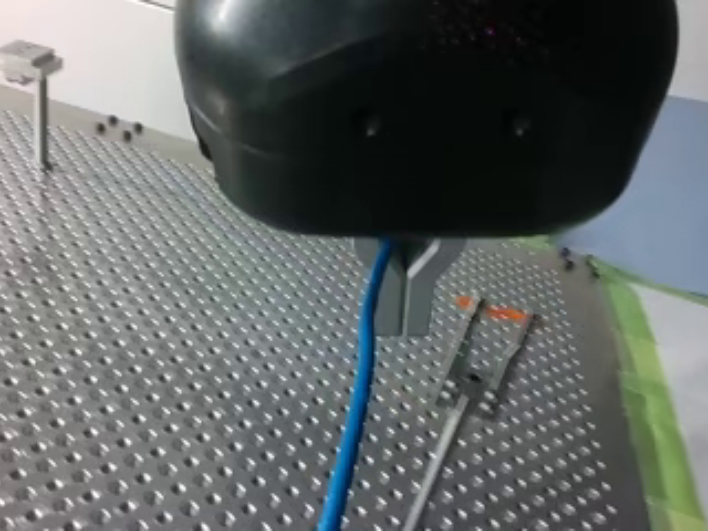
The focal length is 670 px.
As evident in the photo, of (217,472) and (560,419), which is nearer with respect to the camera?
(217,472)

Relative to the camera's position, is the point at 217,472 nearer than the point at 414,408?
Yes

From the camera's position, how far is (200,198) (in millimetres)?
666

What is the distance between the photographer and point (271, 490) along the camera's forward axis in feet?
1.251

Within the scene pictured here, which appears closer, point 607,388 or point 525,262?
point 607,388

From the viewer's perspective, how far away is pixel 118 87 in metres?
1.207

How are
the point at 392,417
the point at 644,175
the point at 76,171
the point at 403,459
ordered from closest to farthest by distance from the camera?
1. the point at 403,459
2. the point at 392,417
3. the point at 76,171
4. the point at 644,175

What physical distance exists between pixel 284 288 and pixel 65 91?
33.68 inches

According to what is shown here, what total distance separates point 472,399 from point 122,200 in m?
0.426

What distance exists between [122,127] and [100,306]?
0.341 meters

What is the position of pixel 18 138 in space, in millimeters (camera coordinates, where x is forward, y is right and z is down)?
(678, -335, -127)

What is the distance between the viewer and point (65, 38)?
117.0 cm

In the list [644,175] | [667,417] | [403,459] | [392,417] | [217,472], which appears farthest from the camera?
[644,175]

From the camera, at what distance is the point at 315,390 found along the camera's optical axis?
0.462 metres

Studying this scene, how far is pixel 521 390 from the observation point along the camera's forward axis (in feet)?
1.705

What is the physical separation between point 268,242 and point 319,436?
241mm

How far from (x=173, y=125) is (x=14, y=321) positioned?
2.748 feet

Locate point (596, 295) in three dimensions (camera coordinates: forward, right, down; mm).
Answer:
(692, 249, 31)

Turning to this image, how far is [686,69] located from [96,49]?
3.525ft

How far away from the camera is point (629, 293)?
2.362 feet

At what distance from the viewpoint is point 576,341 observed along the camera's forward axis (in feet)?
1.978

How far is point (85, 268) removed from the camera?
1.705 ft

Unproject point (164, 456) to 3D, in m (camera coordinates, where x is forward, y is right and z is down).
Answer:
(0.383, -0.109, 0.110)
